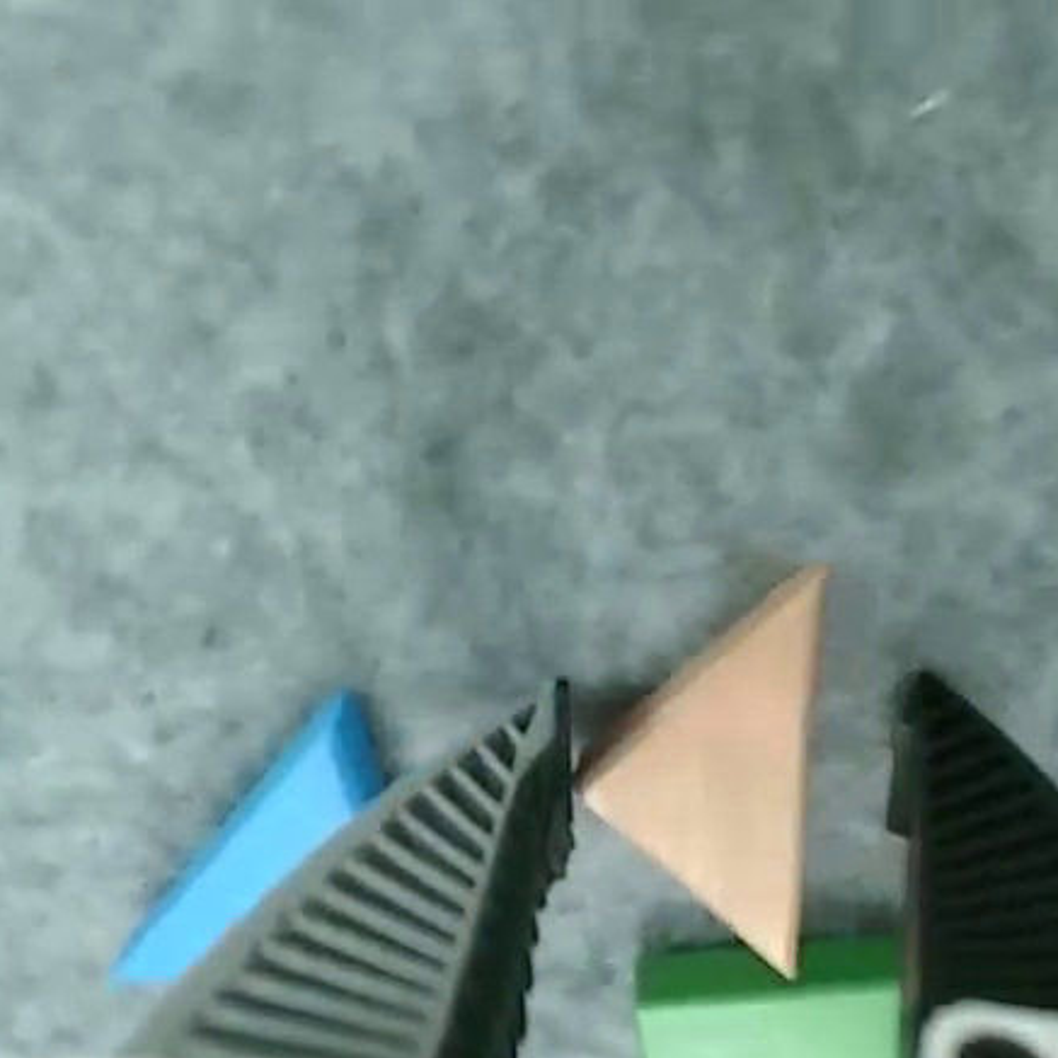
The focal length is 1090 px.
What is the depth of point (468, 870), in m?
0.095
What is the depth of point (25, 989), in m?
0.131
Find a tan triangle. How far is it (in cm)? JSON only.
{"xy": [715, 775], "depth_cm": 11.6}
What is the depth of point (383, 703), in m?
0.116
